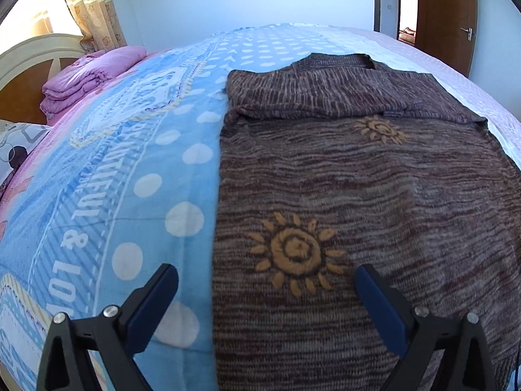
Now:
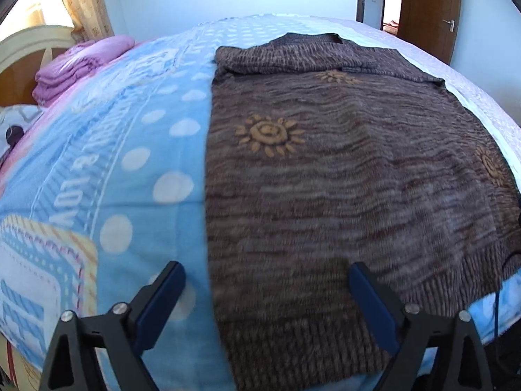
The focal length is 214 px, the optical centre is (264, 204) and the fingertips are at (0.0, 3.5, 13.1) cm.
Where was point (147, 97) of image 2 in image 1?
[143, 146]
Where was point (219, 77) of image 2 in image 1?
[229, 127]
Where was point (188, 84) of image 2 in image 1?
[192, 129]
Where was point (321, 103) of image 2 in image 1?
[365, 183]
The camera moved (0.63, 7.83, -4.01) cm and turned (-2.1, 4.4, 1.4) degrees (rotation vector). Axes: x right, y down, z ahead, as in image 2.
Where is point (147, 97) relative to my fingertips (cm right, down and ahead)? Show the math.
Same point in image 1: (143, 146)
Lens distortion: too large to triangulate
Depth by eye ≈ 23.9 cm
Right of the camera ≈ -16.3 cm
Down from the camera ≈ -15.0 cm
From the fingertips = (right, down, depth) - fingertips = (-16.3, -15.0, 23.9) - (0.0, 3.5, 13.1) = (-16.3, -18.5, 10.8) cm
Would closing now pinch that exact spot? no
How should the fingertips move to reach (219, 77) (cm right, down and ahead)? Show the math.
Same point in image 1: (229, 127)
Lens distortion: too large to triangulate
Depth by eye ≈ 23.4 cm
Right of the camera ≈ -5.8 cm
Down from the camera ≈ -16.2 cm
From the fingertips = (right, down, depth) - fingertips = (-5.8, -16.2, 23.4) - (0.0, 3.5, 13.1) = (-5.8, -19.7, 10.3) cm
Would closing now pinch that exact spot? no
